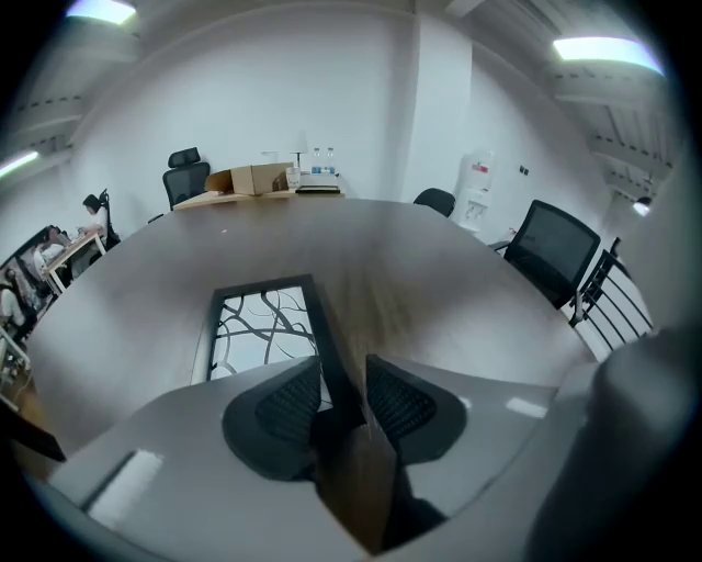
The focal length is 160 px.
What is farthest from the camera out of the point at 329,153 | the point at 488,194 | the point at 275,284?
the point at 488,194

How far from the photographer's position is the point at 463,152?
3.670ft

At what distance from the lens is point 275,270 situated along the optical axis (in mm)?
175

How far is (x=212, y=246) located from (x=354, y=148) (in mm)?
1402

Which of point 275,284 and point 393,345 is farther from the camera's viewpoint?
point 275,284

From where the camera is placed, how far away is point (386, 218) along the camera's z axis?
1.207 ft

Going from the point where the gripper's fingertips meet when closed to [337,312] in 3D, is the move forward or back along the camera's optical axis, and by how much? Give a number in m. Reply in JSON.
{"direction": "forward", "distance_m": 0.025}

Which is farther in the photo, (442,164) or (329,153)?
(442,164)

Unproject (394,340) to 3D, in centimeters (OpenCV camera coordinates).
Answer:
(3.2, 4.5, 11.6)

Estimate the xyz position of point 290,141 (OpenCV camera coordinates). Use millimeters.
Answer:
(-481, -1097, 1042)

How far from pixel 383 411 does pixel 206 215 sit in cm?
56.2

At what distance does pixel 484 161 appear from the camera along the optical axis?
3.471ft

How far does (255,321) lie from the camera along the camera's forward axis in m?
0.12

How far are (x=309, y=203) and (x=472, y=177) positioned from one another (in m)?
1.63

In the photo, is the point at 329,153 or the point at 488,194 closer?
the point at 329,153

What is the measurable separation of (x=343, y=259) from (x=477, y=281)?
0.590 ft

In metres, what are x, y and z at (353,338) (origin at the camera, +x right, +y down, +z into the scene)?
(0.002, 0.043, 0.116)

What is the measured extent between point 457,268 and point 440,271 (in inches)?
1.52

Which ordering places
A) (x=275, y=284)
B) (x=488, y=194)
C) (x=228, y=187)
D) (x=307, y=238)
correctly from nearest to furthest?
(x=275, y=284)
(x=307, y=238)
(x=228, y=187)
(x=488, y=194)

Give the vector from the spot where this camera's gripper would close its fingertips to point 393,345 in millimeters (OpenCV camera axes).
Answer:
(23, -6, 3)

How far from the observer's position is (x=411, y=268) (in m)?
0.20

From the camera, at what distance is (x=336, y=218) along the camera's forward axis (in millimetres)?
342

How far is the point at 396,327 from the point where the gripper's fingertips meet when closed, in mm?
36

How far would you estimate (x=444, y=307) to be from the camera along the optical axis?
0.15 m

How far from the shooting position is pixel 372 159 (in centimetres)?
121.3

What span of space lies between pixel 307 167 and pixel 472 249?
1235 mm

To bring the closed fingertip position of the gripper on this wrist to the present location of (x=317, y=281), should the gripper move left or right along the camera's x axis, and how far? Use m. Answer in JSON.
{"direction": "left", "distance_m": 0.042}
